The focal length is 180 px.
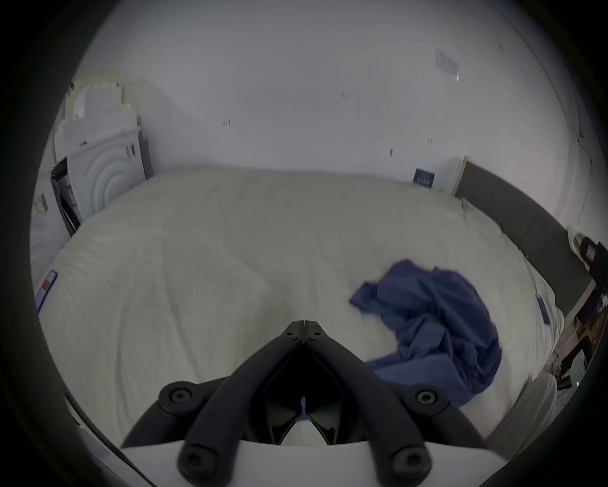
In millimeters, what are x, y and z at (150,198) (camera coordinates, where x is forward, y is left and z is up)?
(505, 589, 173)

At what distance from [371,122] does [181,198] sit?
1008 mm

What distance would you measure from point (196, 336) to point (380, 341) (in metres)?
0.27

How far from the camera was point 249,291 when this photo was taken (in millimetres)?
280

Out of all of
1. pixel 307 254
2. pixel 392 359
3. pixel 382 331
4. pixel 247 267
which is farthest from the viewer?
pixel 307 254

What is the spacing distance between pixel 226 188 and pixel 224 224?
0.26 metres

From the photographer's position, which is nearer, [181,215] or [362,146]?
[181,215]

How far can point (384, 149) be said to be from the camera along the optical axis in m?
0.91

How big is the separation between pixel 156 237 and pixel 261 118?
814 mm

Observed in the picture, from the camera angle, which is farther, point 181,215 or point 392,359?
point 181,215

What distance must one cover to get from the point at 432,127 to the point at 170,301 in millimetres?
1445

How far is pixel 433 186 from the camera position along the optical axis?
104.1cm

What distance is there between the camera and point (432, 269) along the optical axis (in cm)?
35.5

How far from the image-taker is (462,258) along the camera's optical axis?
0.41 meters

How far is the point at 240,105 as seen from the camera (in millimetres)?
744

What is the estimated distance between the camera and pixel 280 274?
0.32 meters

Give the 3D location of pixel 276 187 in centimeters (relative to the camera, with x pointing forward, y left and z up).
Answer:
(65.9, 10.6, 21.7)

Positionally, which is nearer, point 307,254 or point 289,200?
point 307,254

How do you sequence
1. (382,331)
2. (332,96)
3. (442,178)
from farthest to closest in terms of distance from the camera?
(442,178)
(332,96)
(382,331)

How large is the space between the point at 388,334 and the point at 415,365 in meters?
0.07

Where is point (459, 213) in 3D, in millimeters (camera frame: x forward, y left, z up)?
(679, -784, 153)

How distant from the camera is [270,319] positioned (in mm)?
247

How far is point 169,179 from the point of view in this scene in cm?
68.2
